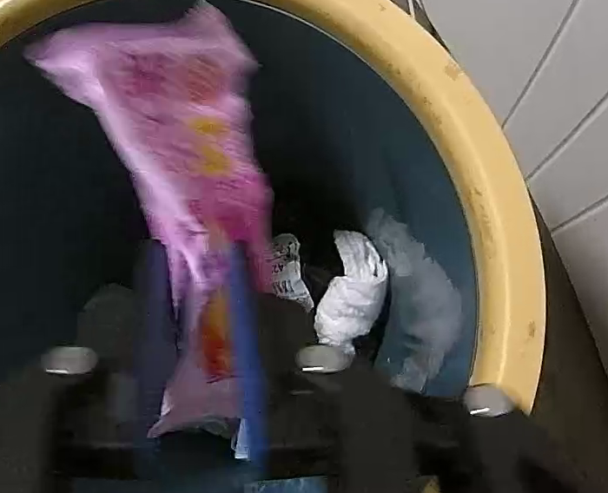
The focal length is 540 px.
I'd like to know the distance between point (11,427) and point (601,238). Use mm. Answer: about 343 mm
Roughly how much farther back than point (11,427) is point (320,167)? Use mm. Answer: about 236 mm
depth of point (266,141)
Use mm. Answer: about 292 mm
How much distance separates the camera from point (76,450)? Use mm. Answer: about 66 mm
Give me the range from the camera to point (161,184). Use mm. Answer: about 128 mm
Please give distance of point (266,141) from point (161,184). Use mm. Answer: about 171 mm
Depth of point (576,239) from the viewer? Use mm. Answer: about 351 mm
